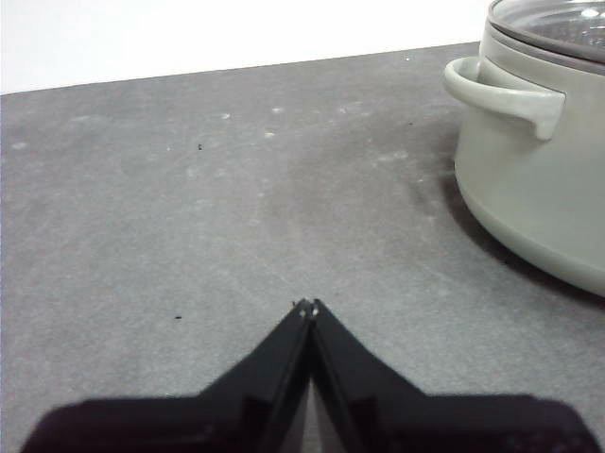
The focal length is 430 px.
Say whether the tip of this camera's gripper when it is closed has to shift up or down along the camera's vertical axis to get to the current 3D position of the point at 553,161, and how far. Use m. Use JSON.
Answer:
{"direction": "up", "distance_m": 0.061}

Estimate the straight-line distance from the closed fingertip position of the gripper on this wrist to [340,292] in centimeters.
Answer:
14.7

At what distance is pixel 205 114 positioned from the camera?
1.775 feet

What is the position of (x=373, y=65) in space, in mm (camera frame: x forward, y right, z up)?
(664, 99, 250)

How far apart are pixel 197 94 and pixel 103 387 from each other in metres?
0.464

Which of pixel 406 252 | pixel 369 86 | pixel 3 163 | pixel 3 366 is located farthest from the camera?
pixel 369 86

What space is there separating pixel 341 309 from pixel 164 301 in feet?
0.377

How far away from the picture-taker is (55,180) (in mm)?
420

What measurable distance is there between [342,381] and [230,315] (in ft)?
0.634

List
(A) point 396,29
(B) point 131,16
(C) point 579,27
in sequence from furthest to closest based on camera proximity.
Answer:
1. (A) point 396,29
2. (B) point 131,16
3. (C) point 579,27

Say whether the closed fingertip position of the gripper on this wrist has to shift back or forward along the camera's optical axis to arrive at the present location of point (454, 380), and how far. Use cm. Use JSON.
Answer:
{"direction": "forward", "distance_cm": 9.0}

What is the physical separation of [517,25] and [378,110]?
0.724 feet

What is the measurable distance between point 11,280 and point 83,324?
8.2cm

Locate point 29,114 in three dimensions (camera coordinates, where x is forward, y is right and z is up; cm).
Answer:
(57.7, -37.5, 15.1)

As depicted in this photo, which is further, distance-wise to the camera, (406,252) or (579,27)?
(579,27)

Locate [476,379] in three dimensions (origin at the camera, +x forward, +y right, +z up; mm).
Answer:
(222, 86, -79)

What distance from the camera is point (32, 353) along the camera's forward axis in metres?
0.251

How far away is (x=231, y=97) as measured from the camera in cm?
58.5

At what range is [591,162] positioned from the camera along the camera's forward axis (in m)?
0.208

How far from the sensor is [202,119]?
52.7 centimetres

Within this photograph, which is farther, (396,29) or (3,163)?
(396,29)

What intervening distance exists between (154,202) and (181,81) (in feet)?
1.146

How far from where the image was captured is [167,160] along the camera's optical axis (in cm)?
44.2

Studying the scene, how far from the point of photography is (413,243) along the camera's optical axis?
31.4 centimetres

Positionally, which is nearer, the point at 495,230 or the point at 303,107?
the point at 495,230

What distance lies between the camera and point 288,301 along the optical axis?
0.274 meters

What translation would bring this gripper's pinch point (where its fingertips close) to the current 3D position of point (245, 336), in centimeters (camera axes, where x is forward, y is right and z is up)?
(12.0, -3.8, -3.8)
